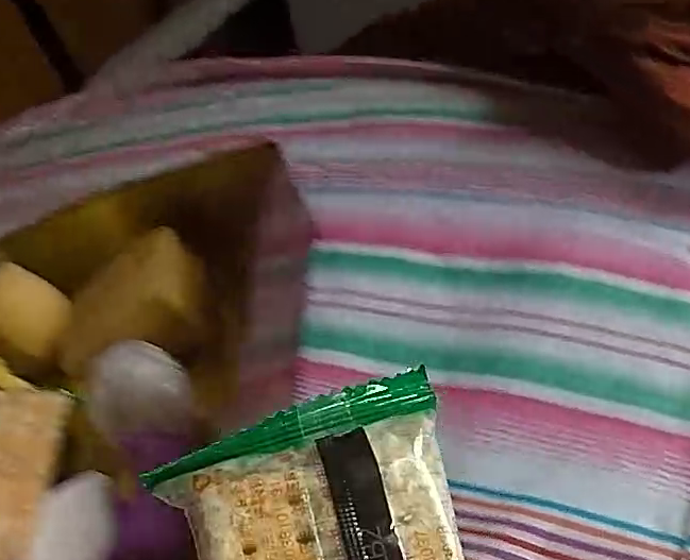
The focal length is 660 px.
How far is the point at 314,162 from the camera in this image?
381 millimetres

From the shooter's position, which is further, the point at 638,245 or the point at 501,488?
the point at 638,245

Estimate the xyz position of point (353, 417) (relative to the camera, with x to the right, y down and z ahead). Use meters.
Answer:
(0.002, 0.025, 0.118)

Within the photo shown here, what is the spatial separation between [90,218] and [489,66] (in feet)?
0.833

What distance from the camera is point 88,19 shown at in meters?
1.227

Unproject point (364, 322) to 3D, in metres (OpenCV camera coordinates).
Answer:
(0.008, 0.018, 0.271)

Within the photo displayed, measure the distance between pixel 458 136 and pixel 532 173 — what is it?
0.188 feet

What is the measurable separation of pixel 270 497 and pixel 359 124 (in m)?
0.323

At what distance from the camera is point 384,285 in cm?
28.5

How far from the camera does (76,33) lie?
1.203 m

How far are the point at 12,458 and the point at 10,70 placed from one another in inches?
44.29

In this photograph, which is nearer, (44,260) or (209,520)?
(209,520)

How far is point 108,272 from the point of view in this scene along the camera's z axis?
0.303 m

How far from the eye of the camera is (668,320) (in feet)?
0.762

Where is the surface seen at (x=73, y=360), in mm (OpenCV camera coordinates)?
(-119, 30, 271)

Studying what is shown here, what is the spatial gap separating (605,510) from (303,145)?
0.943ft

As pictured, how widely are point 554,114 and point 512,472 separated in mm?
232

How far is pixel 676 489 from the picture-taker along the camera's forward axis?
18.1 cm

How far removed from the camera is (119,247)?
0.344 m

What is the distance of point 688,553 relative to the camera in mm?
165

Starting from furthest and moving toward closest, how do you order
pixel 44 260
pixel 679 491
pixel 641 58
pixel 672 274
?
1. pixel 44 260
2. pixel 641 58
3. pixel 672 274
4. pixel 679 491

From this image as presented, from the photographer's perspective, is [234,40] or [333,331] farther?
[234,40]

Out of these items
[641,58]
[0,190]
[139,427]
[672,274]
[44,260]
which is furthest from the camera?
[0,190]
